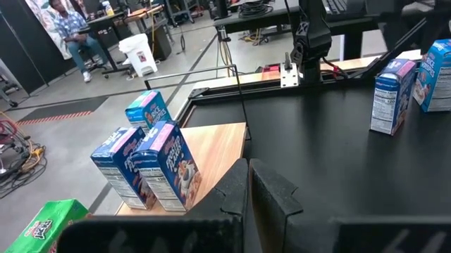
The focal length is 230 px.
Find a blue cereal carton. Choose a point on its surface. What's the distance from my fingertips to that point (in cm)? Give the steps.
Where the fingertips would meet: pixel (248, 168), depth: about 11.0 cm
Blue cereal carton: pixel (162, 157), depth: about 28.7 cm
Forward = object depth - fingertip depth = 28.7 - 11.0 = 17.7 cm
Right of the fingertips: about -9.2 cm
Down from the fingertips: about 1.8 cm
Distance = sqrt(forward^2 + right^2 + down^2) = sqrt(17.7^2 + (-9.2)^2 + 1.8^2) = 20.0 cm
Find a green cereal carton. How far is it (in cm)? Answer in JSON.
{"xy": [61, 211], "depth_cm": 23.4}
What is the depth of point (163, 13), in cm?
513.9
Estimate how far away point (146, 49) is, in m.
3.53
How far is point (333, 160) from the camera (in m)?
0.42
